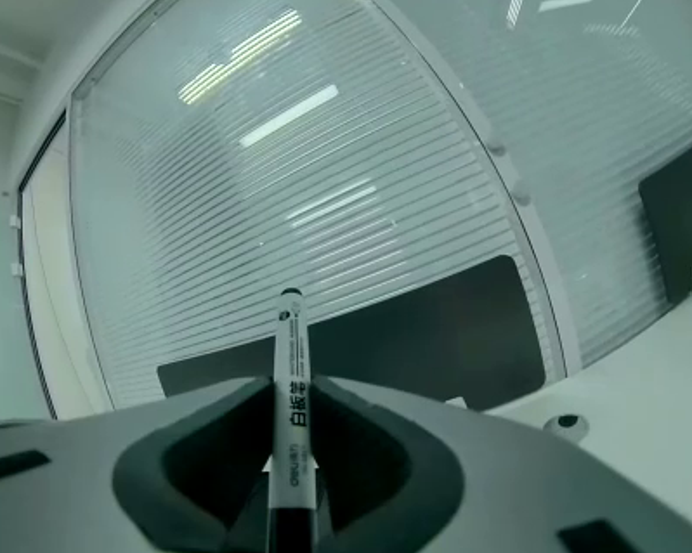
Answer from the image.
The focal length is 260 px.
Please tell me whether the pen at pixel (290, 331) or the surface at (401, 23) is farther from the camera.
the surface at (401, 23)
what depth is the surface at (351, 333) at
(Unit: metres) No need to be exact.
~0.45 m
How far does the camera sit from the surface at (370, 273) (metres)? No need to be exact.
~0.48 m
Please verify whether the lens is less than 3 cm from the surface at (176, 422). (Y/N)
N
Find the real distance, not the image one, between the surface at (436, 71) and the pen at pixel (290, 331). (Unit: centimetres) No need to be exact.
~54 cm
